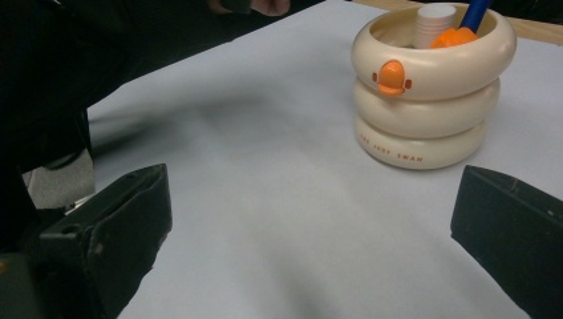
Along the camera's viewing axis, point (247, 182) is 26.1cm out.
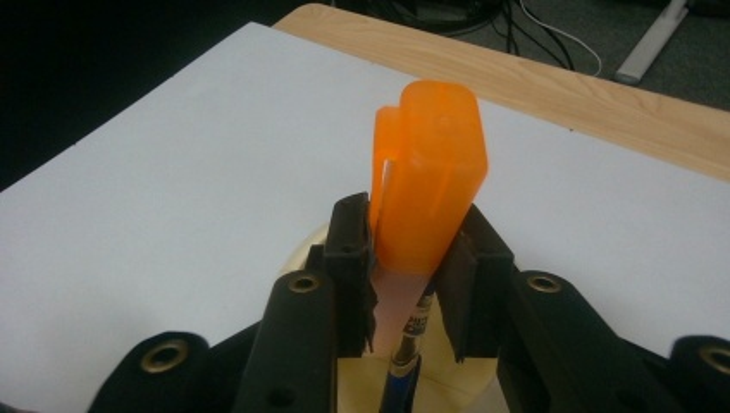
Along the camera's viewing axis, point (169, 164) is 34.2cm out.
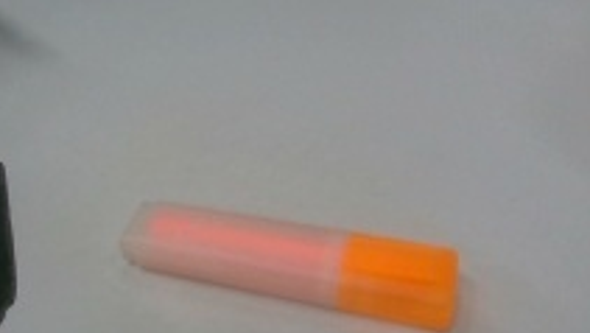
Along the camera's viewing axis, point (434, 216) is 23.4cm out.
